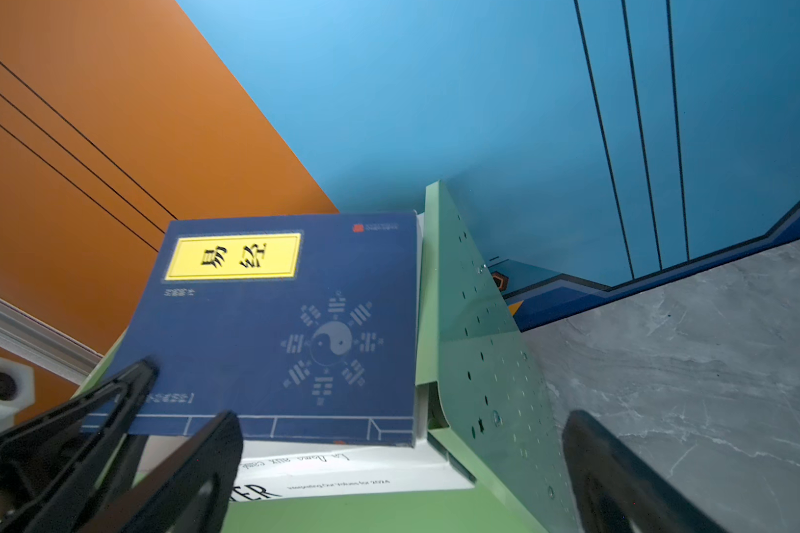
If you faced the camera, which of your ears, left or right, would be nearer to the blue book?
Answer: Right
To move the blue book to the centre of the picture, should it be slid right or left?
Answer: Right
